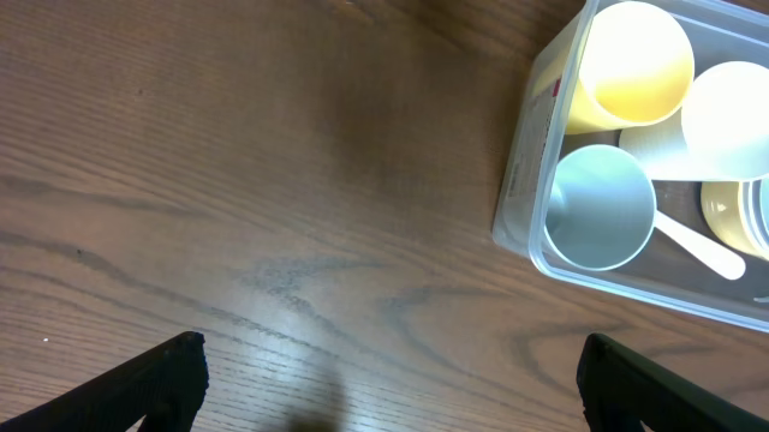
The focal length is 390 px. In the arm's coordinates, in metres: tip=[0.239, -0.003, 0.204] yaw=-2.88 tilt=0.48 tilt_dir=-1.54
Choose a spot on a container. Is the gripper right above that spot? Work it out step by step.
Container: pixel (666, 280)
Spot straight below the gripper: (353, 260)
Offset right in the picture ~ 0.268 m
Offset up in the picture ~ -0.018 m
Picture right, in the arm's axes = (cos(yaw), sin(yaw)) = (cos(-2.88), sin(-2.88)) = (-0.966, -0.259)
Picture up, in the arm's axes = (-sin(yaw), cos(yaw)) = (0.259, -0.966)
Move = offset right * picture right + offset up * picture up = 0.268 * (-0.966, -0.259) + (-0.018) * (0.259, -0.966) = (-0.264, -0.052) m
New position = tip + move = (0.239, -0.003) + (-0.264, -0.052) = (-0.025, -0.055) m
Length of the move = sqrt((-0.264)**2 + (-0.052)**2) = 0.269 m
Lined up (within 0.02 m)? 0.269 >= 0.02, so no
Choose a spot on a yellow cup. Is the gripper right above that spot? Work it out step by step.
Yellow cup: pixel (637, 70)
Spot straight below the gripper: (353, 260)
Offset right in the picture ~ 0.186 m
Offset up in the picture ~ 0.134 m
Picture right, in the arm's axes = (cos(yaw), sin(yaw)) = (cos(-2.88), sin(-2.88)) = (-0.966, -0.259)
Picture up, in the arm's axes = (-sin(yaw), cos(yaw)) = (0.259, -0.966)
Move = offset right * picture right + offset up * picture up = 0.186 * (-0.966, -0.259) + 0.134 * (0.259, -0.966) = (-0.145, -0.178) m
New position = tip + move = (0.239, -0.003) + (-0.145, -0.178) = (0.094, -0.181) m
Length of the move = sqrt((-0.145)**2 + (-0.178)**2) = 0.230 m
Lined up (within 0.02 m)? 0.230 >= 0.02, so no
